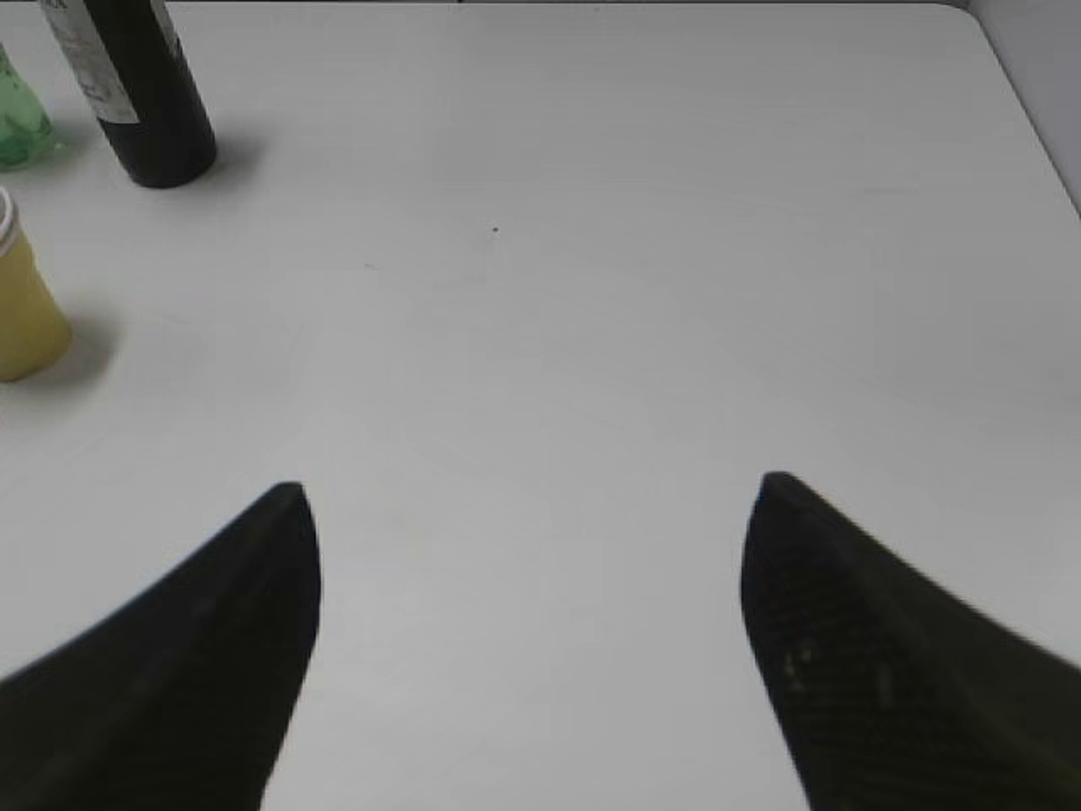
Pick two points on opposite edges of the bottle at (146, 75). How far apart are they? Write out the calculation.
True size ≈ 5.8 cm
Endpoints: (89, 103), (183, 57)
Size in the image = √((183 − 89)² + (103 − 57)²) = 105 px
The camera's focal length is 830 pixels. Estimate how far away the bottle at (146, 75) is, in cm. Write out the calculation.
Depth = focal length × true size / size in the image = 830 × 5.8 / 105 = 45.8 cm
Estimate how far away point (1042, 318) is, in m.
0.432
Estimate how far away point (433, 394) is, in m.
0.414
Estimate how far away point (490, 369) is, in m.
0.422
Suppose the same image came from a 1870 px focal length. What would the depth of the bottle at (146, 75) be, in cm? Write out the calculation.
Depth = focal length × true size / size in the image = 1870 × 5.8 / 105 = 103.3 cm
